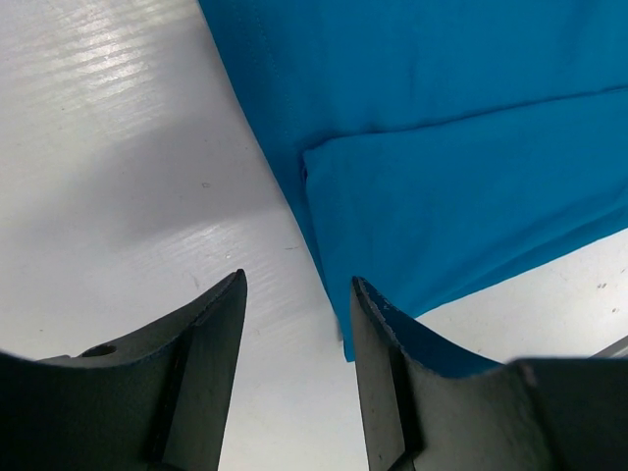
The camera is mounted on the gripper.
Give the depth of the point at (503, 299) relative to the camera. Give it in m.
about 0.283 meters
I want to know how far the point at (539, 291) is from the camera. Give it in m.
about 0.291 meters
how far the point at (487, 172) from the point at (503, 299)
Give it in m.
about 0.109 meters
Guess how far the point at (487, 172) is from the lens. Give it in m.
about 0.225 meters
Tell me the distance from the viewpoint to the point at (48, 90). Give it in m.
about 0.148 meters
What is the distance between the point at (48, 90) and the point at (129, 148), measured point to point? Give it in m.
about 0.035 meters
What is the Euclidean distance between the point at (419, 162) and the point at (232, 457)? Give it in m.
about 0.231 meters
